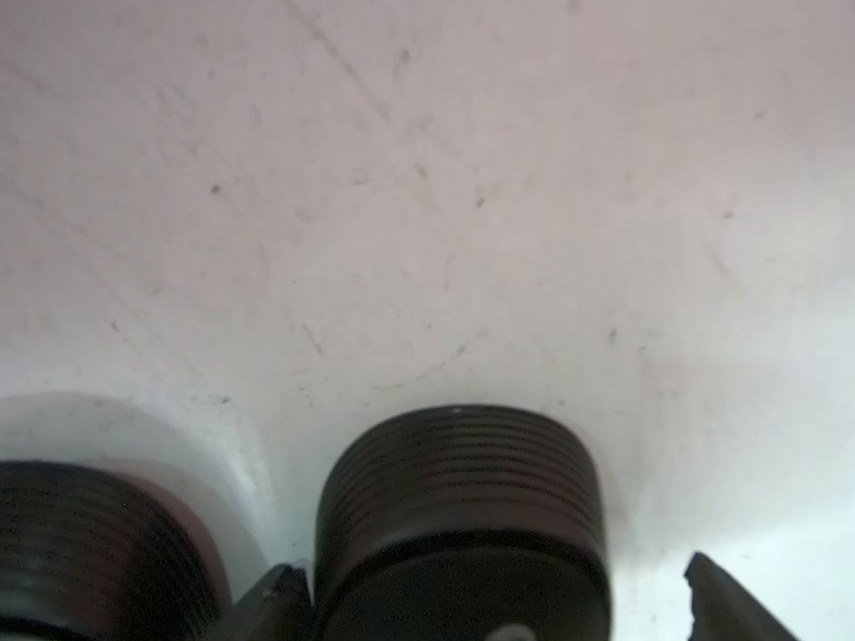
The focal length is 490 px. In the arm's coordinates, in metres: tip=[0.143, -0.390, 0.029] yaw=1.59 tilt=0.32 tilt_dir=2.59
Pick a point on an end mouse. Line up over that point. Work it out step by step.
End mouse: pixel (461, 584)
Going straight down, the gripper lands at: (492, 594)
Gap right in the image ≈ -0.007 m
Gap up in the image ≈ 0.009 m
Image right, in the arm's axes = (cos(yaw), sin(yaw)) = (cos(1.59), sin(1.59)) = (-0.019, 1.000)
Image up, in the arm's axes = (-sin(yaw), cos(yaw)) = (-1.000, -0.019)
Move = gap right × image right + gap up × image up = -0.007 × (-0.019, 1.000) + 0.009 × (-1.000, -0.019) = (-0.009, -0.007) m
Target = tip + move = (0.143, -0.390) + (-0.009, -0.007) = (0.134, -0.397) m
Length of the move = √((-0.009)² + (-0.007)²) = 0.011 m
Lined up already (within 0.02 m)? 0.011 < 0.02, so yes
